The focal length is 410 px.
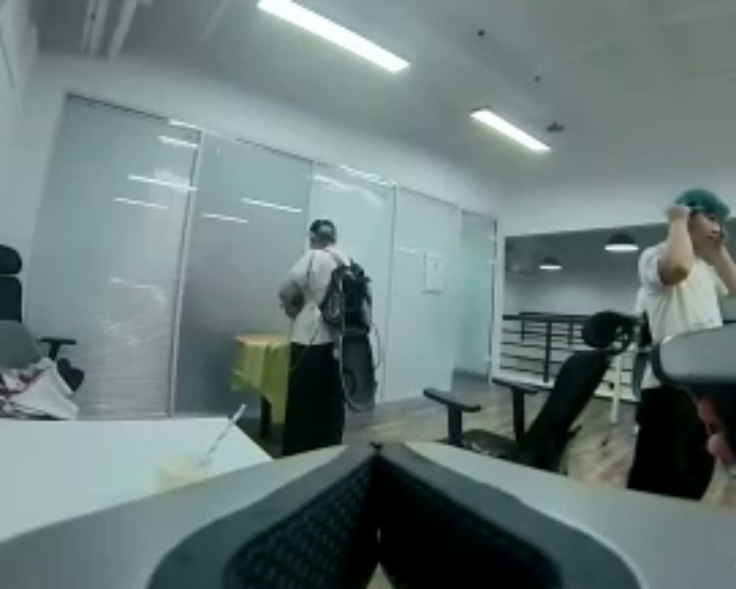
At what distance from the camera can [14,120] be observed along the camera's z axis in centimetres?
191.5

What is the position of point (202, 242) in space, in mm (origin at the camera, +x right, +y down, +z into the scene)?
(-1255, -377, 2955)

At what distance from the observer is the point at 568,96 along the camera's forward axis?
13.510ft

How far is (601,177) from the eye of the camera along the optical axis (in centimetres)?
442.3

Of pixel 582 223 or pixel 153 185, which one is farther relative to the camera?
pixel 582 223

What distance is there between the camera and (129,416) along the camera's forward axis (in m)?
2.657

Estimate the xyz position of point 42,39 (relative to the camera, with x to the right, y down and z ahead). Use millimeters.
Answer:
(-2231, -1675, 2015)

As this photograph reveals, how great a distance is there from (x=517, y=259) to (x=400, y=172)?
2.640 metres

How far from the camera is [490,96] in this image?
4.146 m

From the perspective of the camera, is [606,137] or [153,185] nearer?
[153,185]

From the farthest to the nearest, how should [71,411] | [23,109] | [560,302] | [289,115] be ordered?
1. [560,302]
2. [289,115]
3. [23,109]
4. [71,411]

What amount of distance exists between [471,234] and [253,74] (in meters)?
3.170

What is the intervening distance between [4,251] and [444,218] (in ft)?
13.547

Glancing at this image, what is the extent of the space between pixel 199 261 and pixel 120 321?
0.715 meters

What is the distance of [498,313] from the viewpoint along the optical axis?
524.4 centimetres

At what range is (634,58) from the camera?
10.617 feet

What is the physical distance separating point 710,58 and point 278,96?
425.9cm

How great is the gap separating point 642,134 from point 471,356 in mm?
3391

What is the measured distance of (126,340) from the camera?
264.3cm

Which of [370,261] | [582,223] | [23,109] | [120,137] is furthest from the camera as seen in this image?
[582,223]

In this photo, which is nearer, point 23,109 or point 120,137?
point 23,109

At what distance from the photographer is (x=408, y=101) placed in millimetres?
4243

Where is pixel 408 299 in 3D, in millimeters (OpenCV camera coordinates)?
(429, 60, 4310)
